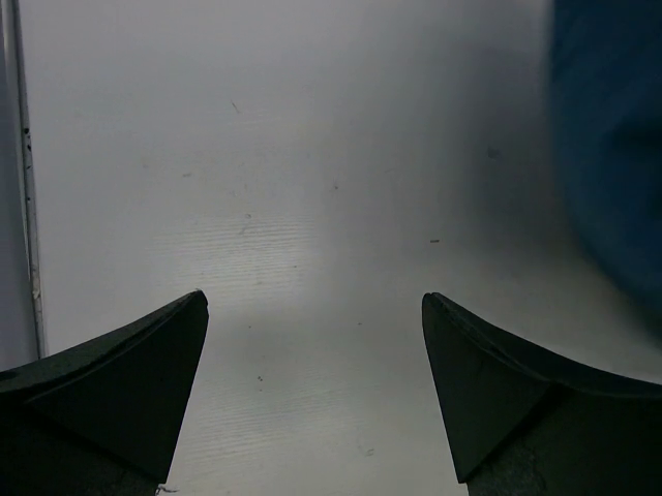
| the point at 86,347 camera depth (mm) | 92 |
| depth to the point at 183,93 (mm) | 407 |
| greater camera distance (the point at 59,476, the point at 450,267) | point at 450,267 |
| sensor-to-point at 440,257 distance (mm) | 446 |
